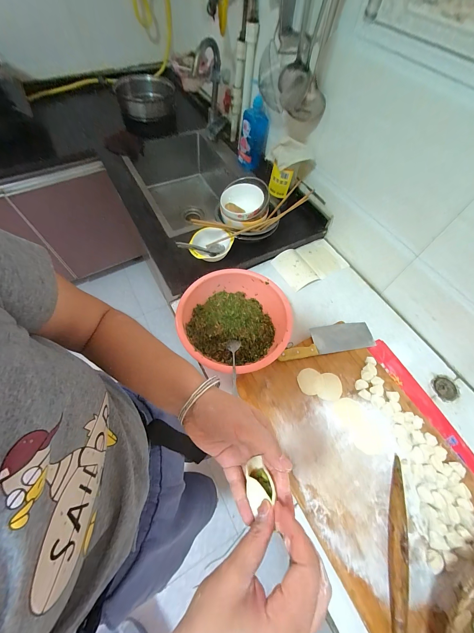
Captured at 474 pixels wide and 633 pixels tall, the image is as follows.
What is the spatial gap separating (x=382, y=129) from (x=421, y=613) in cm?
105.6

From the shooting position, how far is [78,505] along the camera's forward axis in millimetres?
211

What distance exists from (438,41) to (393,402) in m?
0.732

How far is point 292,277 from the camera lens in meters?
0.787

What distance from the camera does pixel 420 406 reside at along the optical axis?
2.062 ft

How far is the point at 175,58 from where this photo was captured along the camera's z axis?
884 millimetres

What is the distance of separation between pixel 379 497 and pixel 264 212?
759mm

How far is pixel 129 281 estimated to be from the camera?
1.644 m

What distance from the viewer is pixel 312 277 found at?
791 millimetres

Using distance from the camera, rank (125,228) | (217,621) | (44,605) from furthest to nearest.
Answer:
(125,228) > (44,605) > (217,621)

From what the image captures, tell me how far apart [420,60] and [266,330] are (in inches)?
25.89

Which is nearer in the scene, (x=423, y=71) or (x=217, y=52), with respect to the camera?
(x=423, y=71)

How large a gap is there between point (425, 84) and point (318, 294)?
535 mm

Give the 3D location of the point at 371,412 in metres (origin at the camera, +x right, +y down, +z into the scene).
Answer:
(0.322, 0.230, 0.589)

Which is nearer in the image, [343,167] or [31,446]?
[31,446]

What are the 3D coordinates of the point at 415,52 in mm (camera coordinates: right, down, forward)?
(359, -530, 494)

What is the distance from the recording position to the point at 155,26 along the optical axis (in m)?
1.234

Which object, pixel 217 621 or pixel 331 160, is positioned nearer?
pixel 217 621

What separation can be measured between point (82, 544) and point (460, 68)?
991 millimetres

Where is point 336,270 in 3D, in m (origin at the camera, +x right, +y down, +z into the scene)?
(0.331, -0.153, 0.813)

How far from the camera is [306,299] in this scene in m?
0.772

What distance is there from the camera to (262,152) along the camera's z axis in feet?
2.954

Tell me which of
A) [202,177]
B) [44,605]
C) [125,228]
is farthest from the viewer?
[125,228]
